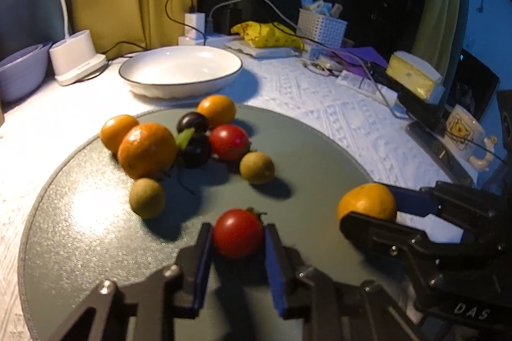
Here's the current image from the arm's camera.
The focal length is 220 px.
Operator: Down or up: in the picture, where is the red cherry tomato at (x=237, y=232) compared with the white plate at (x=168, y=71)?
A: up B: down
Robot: B
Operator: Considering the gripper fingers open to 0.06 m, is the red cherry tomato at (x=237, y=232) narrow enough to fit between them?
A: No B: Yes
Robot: B
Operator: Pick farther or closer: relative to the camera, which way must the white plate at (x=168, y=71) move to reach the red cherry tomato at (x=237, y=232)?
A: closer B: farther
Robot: A
